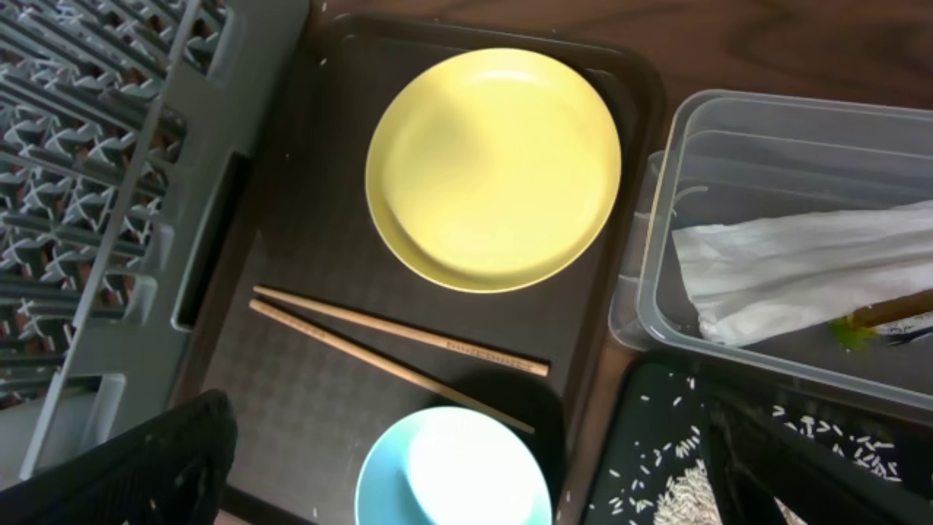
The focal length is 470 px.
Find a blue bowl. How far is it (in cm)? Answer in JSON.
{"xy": [452, 471], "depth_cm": 31.9}
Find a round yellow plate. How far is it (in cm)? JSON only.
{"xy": [493, 162], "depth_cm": 36.1}
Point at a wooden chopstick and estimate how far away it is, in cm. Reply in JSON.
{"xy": [487, 355], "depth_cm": 33.8}
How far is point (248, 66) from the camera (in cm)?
37.8
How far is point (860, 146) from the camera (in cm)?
24.7
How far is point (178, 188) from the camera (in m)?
0.344
